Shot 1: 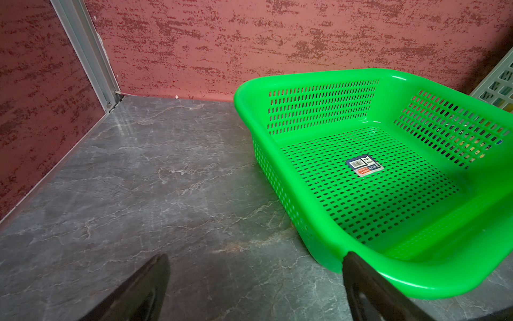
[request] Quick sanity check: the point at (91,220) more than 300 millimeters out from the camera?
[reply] no
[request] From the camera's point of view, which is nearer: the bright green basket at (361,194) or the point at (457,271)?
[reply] the point at (457,271)
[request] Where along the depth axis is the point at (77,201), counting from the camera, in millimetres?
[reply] 210 millimeters
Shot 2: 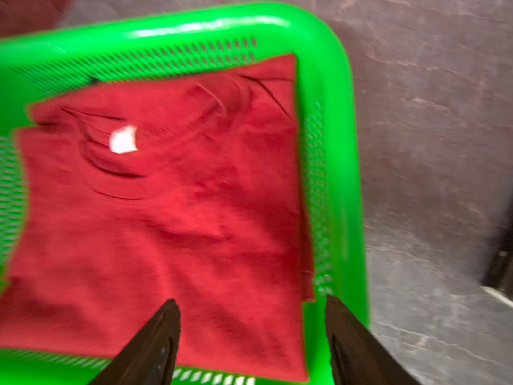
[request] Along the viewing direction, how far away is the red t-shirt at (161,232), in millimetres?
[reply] 191 millimeters
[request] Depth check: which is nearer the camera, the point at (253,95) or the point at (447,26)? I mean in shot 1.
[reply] the point at (253,95)
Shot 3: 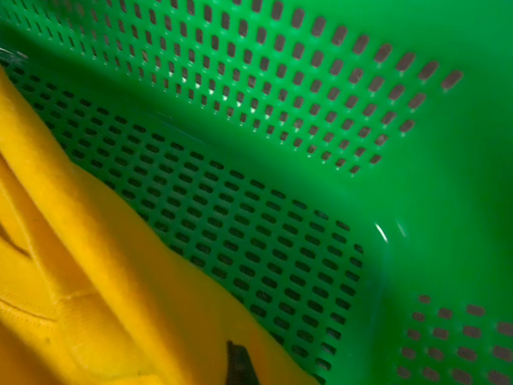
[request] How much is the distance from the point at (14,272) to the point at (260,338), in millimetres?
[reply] 111 millimeters
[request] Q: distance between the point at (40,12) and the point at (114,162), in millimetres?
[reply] 79 millimeters
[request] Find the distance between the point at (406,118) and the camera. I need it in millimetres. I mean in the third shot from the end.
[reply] 360 millimeters
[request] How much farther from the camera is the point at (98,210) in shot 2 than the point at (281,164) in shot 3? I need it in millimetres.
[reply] 30 millimeters
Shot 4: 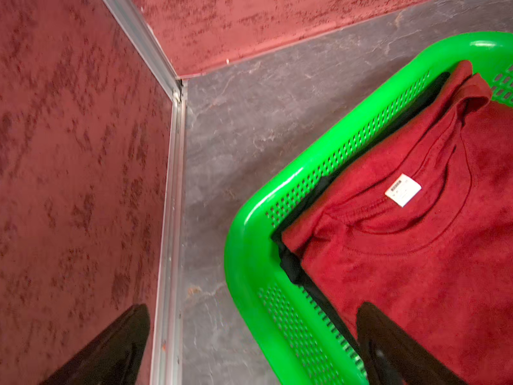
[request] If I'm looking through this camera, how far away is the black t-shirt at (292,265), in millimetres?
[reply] 236 millimeters
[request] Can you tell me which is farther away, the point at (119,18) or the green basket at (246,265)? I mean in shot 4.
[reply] the point at (119,18)
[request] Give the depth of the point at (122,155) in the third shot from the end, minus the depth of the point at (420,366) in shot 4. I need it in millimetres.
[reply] 142 millimeters
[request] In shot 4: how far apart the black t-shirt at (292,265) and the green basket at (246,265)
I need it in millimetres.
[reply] 61 millimeters
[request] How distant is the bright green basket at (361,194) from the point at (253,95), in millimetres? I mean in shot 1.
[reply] 202 millimeters
